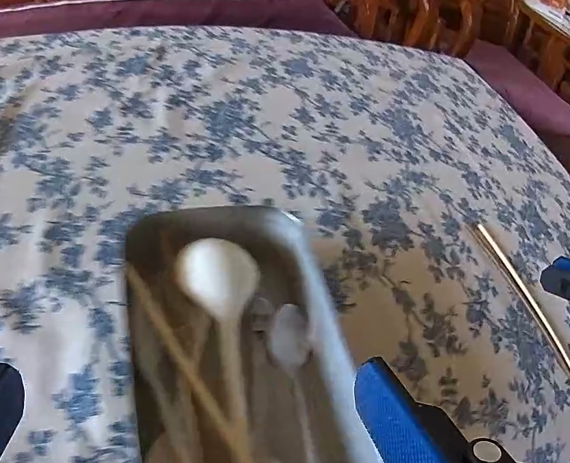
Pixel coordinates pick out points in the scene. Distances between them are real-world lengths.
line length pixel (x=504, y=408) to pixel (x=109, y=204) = 374 mm
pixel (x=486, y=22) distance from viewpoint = 1393 mm
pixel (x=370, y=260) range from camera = 357 mm
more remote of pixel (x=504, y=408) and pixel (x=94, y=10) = pixel (x=94, y=10)
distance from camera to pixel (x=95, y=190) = 347 mm
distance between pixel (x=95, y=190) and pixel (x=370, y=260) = 249 mm
